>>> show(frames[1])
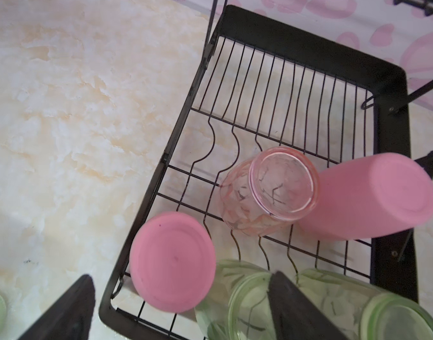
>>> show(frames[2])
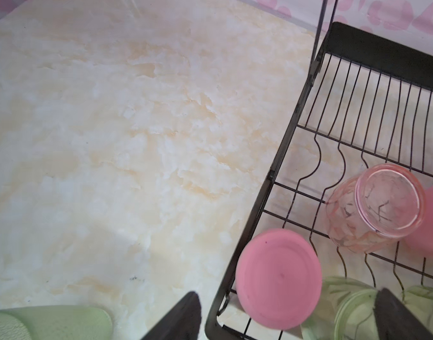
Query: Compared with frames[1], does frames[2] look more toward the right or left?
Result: Left
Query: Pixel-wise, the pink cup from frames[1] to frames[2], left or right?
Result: Right
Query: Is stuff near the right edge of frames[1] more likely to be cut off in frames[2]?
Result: Yes
